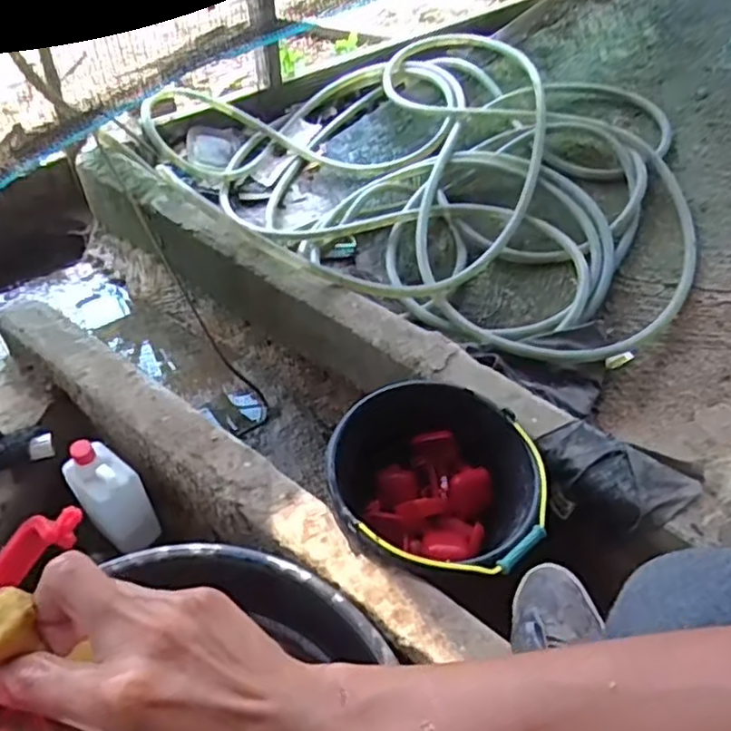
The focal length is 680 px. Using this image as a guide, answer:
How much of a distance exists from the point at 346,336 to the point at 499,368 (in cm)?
25.1

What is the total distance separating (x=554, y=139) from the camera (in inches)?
57.18

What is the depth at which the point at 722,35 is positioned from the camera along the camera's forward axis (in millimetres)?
1525

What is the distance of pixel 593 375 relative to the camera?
116.1 cm

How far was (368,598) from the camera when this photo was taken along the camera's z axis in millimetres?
805

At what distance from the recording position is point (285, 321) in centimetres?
122.6

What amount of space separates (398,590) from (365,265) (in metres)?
0.799

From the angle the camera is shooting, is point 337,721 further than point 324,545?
No

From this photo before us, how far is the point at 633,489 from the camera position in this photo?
0.887m

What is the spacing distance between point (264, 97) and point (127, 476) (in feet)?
3.713

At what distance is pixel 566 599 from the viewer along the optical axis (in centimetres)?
75.3

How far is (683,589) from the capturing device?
340 millimetres

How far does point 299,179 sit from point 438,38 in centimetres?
53.5

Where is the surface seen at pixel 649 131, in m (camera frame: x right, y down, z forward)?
(0.599, -0.492, 1.430)

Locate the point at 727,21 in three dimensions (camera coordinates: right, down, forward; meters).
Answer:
(0.834, -0.793, 1.562)

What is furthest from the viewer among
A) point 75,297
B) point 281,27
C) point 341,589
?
point 281,27

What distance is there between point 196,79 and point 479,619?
168.8 centimetres

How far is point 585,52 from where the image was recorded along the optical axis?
5.367 feet

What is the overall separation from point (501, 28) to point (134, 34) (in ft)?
3.035

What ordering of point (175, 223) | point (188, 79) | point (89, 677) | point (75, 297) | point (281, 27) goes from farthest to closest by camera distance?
point (188, 79) → point (281, 27) → point (75, 297) → point (175, 223) → point (89, 677)

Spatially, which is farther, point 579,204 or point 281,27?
point 281,27

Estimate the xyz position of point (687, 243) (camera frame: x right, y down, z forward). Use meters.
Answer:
(0.602, -0.228, 1.269)

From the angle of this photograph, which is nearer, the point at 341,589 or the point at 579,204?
the point at 341,589
